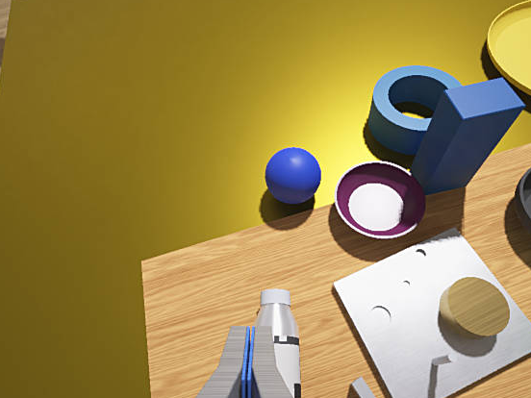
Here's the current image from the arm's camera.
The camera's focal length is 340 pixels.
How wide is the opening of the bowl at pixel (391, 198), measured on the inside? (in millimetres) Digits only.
94
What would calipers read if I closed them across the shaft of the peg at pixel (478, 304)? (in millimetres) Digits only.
52
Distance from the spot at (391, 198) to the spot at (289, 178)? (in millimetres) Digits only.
130
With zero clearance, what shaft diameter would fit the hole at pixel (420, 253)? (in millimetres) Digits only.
11
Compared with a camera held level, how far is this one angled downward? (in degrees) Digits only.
60
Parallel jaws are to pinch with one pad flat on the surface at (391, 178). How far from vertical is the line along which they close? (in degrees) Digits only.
48
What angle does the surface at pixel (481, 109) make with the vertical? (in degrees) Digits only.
89
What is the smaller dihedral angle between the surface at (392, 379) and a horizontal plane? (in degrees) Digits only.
0
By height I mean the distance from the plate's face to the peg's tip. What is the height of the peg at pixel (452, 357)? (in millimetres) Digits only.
46
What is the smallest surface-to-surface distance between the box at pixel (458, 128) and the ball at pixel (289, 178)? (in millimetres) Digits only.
111
